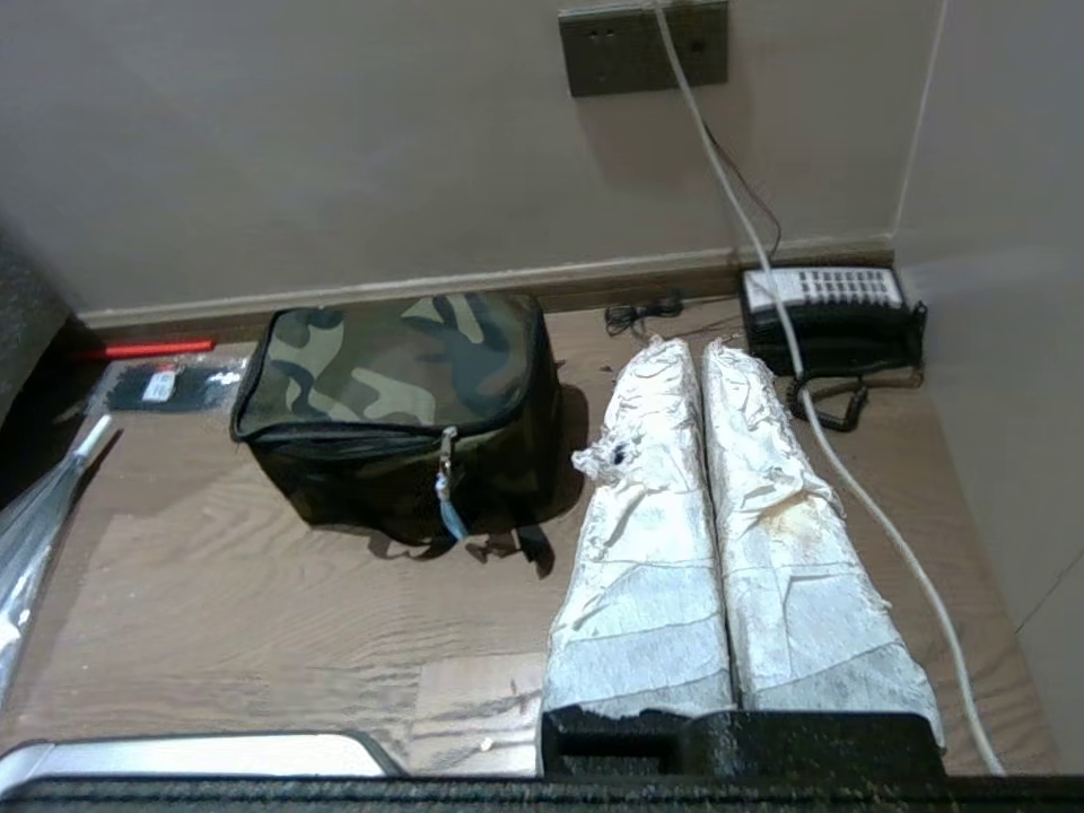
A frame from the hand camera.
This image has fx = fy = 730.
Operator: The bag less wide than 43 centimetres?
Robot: yes
